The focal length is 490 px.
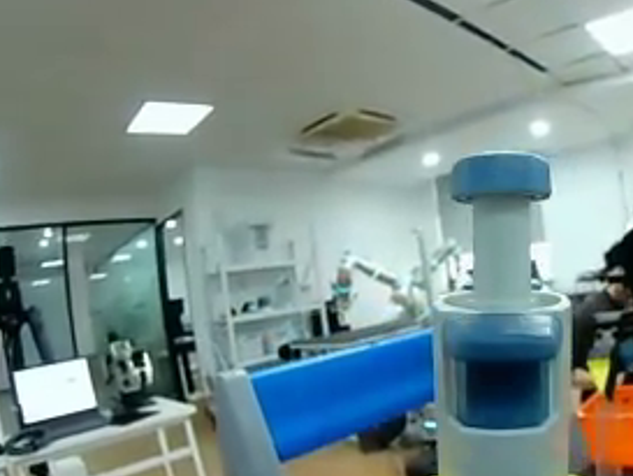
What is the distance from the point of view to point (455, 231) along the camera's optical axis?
634.3 centimetres

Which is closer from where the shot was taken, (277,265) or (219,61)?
(219,61)

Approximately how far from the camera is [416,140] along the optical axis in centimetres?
487.7

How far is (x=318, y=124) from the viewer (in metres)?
4.494

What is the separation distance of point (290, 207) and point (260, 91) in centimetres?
205.0

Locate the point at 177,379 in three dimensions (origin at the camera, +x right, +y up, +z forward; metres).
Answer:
(-1.838, -1.650, 5.878)

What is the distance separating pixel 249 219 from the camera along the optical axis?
528.6 cm

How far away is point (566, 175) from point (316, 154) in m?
2.922

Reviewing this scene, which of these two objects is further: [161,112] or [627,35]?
[161,112]

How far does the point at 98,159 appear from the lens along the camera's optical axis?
450.8 cm

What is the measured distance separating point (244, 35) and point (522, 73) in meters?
2.163

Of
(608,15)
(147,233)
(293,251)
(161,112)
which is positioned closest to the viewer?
(608,15)

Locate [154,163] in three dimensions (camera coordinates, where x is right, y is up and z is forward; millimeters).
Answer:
(-1749, 781, 4963)

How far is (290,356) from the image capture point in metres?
3.839

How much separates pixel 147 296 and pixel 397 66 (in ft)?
13.597

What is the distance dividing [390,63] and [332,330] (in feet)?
10.154

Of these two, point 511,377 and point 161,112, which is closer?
point 511,377

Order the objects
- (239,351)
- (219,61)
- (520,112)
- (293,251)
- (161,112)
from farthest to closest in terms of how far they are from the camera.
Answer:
(293,251) > (239,351) > (520,112) > (161,112) > (219,61)

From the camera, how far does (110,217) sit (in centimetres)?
575.2

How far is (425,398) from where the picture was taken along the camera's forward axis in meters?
0.429

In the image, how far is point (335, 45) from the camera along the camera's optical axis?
10.109 ft

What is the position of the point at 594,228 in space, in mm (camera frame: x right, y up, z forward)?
(3130, 157, 4971)

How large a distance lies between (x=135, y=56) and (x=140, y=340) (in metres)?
3.790
